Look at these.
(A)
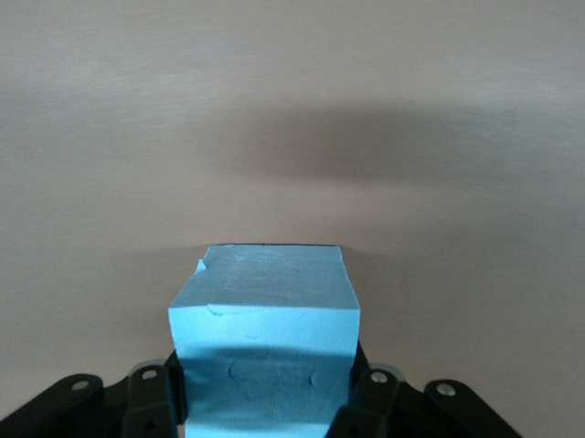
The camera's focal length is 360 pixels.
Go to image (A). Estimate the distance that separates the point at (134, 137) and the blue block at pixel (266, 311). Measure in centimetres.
9.6 cm

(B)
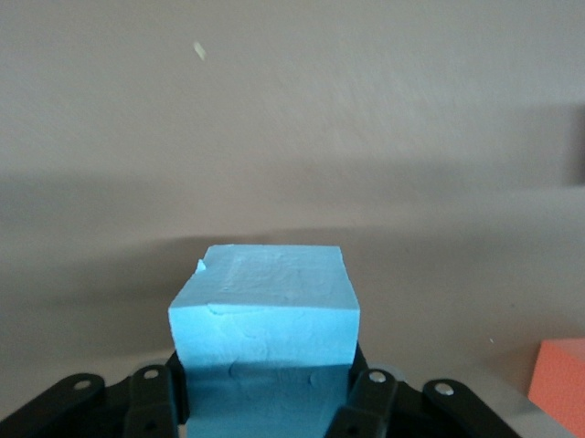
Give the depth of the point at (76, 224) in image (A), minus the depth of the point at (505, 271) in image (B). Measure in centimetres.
-11.0 cm

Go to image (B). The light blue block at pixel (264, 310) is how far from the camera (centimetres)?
11.2 cm

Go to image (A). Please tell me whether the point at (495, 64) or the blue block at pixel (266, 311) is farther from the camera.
the point at (495, 64)

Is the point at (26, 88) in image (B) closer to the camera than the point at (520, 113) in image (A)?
no

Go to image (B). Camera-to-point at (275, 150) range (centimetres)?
21.3 cm

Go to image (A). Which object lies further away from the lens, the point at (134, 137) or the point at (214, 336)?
the point at (134, 137)

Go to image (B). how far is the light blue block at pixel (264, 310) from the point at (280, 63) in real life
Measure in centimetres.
15.1 cm

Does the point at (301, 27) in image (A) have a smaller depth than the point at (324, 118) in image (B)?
yes

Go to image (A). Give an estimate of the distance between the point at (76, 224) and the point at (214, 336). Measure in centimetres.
9.5 cm

